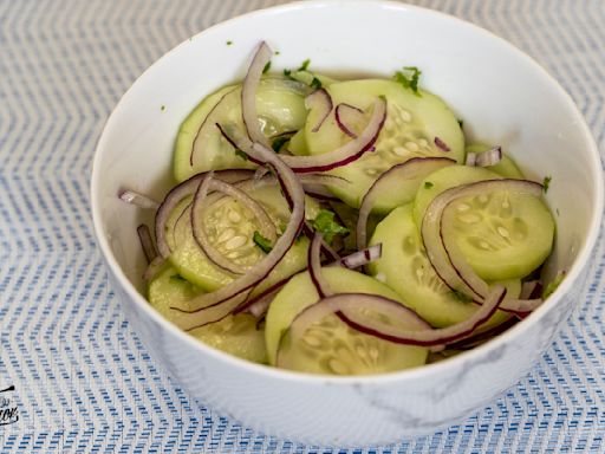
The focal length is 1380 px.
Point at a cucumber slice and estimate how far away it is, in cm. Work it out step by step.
Position in the image: (333, 332)
Opposite edges: (270, 306), (423, 363)
Size in pixels = √((423 - 270)² + (363 - 306)²) = 163 px
Actual size ≈ 4.7 cm
Depth = focal length · actual size / size in pixels = 1380 · 4.7 / 163 = 39.8 cm
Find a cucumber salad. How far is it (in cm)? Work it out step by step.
Position in the image: (343, 227)
Opposite edges: (119, 195), (548, 248)
Size in pixels = √((548 - 119)² + (248 - 195)²) = 432 px
Actual size ≈ 13.5 cm
Depth = focal length · actual size / size in pixels = 1380 · 13.5 / 432 = 43.1 cm
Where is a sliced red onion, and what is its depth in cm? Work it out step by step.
Position in the image: (394, 316)
Opposite edges: (297, 316), (486, 320)
Size in pixels = √((486 - 297)² + (320 - 316)²) = 189 px
Actual size ≈ 5.4 cm
Depth = focal length · actual size / size in pixels = 1380 · 5.4 / 189 = 39.4 cm
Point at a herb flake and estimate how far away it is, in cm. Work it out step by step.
Position in the image: (327, 225)
Opposite edges: (317, 216), (346, 233)
Size in pixels = √((346 - 317)² + (233 - 216)²) = 34 px
Actual size ≈ 1.1 cm
Depth = focal length · actual size / size in pixels = 1380 · 1.1 / 34 = 44.6 cm
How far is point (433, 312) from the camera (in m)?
0.413
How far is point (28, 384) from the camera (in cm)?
45.8
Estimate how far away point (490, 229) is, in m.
0.431
